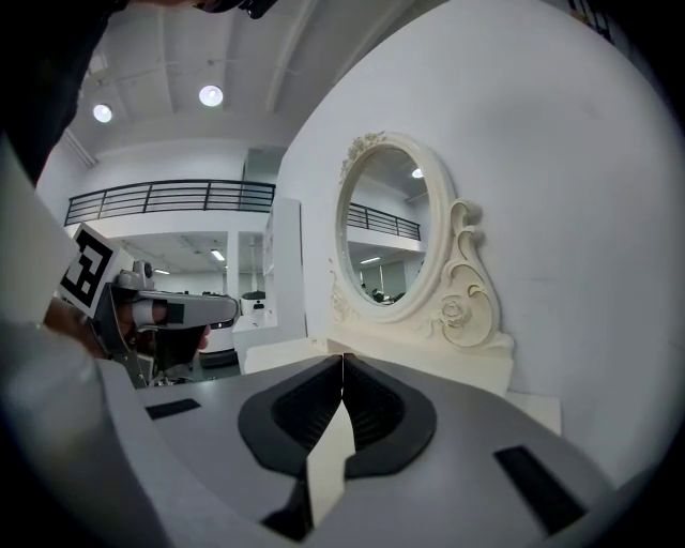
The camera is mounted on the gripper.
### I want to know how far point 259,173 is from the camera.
The camera is 351.1 centimeters from point 259,173.

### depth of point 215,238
Somewhere near 295.3 centimeters.

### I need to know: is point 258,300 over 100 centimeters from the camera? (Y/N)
Y

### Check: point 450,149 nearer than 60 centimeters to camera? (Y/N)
Y

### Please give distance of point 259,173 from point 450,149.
I get 467.7 centimeters.

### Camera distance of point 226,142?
That's 281.7 centimeters.

